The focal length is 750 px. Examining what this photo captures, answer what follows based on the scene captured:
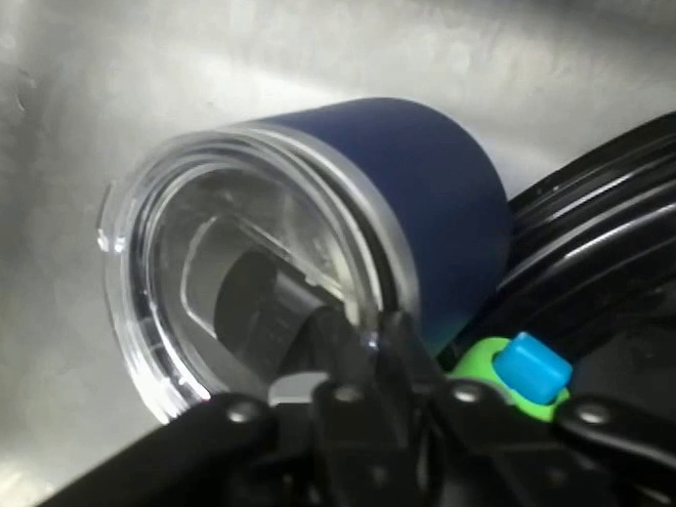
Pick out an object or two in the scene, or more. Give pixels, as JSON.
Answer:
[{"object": "clear lid", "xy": [219, 238]}]

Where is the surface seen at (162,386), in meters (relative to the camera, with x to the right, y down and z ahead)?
(-0.047, 0.036, 0.195)

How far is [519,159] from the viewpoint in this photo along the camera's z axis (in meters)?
0.310

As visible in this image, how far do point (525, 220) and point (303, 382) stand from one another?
148 millimetres

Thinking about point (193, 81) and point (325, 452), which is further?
point (193, 81)

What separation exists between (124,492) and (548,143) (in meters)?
0.248

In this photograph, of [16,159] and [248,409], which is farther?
[16,159]

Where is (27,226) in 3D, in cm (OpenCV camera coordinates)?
(-15.9, -1.4, 36.9)

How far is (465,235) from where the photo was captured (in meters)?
0.211

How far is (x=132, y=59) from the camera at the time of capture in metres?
0.339

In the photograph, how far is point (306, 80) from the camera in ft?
1.060

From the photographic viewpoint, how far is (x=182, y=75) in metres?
0.335

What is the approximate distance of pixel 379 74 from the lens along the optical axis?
31.6 cm

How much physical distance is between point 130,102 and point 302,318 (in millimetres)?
204

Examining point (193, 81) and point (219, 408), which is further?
point (193, 81)

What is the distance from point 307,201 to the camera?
17.3 cm

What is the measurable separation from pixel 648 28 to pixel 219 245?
0.192 meters

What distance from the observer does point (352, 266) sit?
0.170 meters
